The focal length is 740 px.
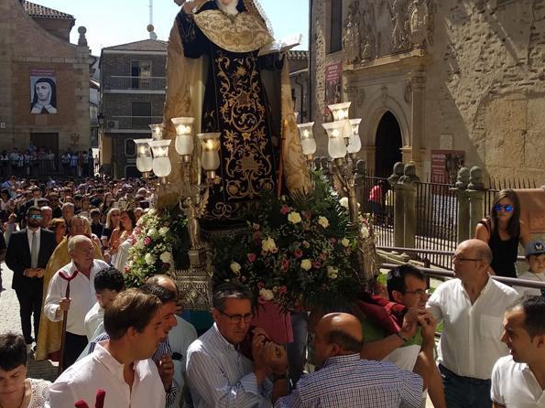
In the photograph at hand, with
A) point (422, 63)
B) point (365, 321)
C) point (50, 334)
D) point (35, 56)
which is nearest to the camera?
point (365, 321)

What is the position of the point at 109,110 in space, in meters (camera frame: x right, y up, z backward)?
(-11.52, 6.64, -51.47)

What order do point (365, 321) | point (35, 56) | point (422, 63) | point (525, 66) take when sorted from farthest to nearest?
point (35, 56) > point (422, 63) > point (525, 66) > point (365, 321)

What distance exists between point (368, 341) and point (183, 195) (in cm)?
217

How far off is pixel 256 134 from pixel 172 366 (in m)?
2.90

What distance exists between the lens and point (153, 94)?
52.1 metres

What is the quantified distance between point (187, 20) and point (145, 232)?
1.87 metres

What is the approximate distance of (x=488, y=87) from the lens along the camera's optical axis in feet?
61.9

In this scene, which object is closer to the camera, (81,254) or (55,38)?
(81,254)

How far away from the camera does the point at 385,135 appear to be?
82.2 ft

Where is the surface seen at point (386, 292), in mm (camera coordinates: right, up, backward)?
(896, -698, -5878)

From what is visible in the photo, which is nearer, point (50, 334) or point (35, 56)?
point (50, 334)

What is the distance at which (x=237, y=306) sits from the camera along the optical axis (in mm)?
4165

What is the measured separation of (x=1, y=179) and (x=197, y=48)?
29.8 metres

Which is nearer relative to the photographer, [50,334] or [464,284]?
[464,284]

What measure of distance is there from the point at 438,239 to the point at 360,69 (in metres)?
10.9

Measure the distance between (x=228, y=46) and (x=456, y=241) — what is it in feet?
28.3

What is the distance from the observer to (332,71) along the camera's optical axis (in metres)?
27.5

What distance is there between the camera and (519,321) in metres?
3.58

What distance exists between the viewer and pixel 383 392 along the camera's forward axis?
374 centimetres

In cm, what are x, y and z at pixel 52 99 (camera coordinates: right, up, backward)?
(-1214, 579, -4007)

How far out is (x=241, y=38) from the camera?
6261mm

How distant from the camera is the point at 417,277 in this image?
4785 millimetres
